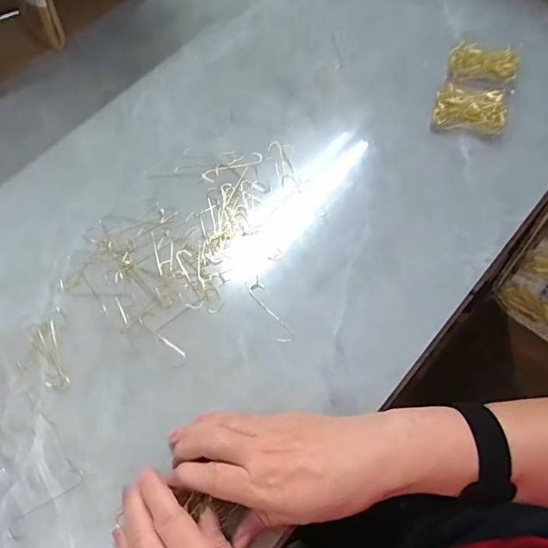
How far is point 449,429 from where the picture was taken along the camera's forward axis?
1.010 feet

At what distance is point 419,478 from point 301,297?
0.180 m

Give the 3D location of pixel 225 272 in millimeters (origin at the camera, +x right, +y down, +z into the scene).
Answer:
(-45, -1, 438)

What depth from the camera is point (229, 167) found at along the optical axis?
50.0cm

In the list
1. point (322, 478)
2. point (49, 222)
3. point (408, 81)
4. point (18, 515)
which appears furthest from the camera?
point (408, 81)

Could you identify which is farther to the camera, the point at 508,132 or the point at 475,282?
the point at 508,132

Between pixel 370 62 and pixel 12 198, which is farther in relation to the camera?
pixel 370 62

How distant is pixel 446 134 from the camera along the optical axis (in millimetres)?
515

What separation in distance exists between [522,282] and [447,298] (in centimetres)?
37.5

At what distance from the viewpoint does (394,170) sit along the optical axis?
19.23 inches

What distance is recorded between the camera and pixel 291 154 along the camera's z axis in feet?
1.668

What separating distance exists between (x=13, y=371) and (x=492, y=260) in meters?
0.436

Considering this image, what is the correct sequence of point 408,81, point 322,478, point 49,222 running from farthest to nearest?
point 408,81, point 49,222, point 322,478

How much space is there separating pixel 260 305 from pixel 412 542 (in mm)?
294

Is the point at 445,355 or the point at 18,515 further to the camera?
the point at 445,355

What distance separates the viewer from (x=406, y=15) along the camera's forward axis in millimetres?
616

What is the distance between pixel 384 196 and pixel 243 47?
274 millimetres

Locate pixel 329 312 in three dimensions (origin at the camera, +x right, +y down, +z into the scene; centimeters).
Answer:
(4.8, 3.4, 41.6)

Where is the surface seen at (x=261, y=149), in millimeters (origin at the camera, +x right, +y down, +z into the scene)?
(-13, -132, 512)

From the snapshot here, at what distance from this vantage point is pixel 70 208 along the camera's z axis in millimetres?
483

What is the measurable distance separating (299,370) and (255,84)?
0.354 meters

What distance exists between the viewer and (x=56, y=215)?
0.481 meters

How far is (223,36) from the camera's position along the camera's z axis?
60.6cm
